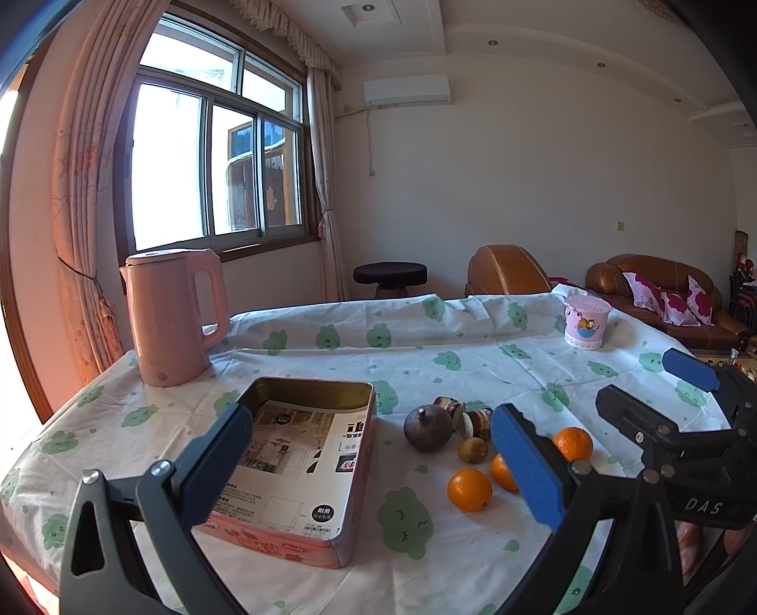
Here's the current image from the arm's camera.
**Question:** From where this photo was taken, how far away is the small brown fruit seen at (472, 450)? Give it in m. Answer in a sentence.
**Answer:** Seen from the camera, the small brown fruit seen at (472, 450) lies at a depth of 0.24 m.

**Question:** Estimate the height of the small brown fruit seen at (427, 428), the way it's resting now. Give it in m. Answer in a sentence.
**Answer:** The small brown fruit seen at (427, 428) rises 0.05 m from the table.

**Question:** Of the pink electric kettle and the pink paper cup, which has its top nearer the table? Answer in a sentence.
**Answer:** Of the pink electric kettle and the pink paper cup, the pink paper cup is less tall.

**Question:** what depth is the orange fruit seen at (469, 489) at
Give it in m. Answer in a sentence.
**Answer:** The z-distance from the camera to the orange fruit seen at (469, 489) is 0.19 m.

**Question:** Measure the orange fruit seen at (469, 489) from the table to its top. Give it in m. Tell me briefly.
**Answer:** The orange fruit seen at (469, 489) stands 0.03 m high.

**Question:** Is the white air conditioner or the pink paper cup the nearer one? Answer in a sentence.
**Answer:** Depth-wise, of the white air conditioner and the pink paper cup, the nearer is the pink paper cup.

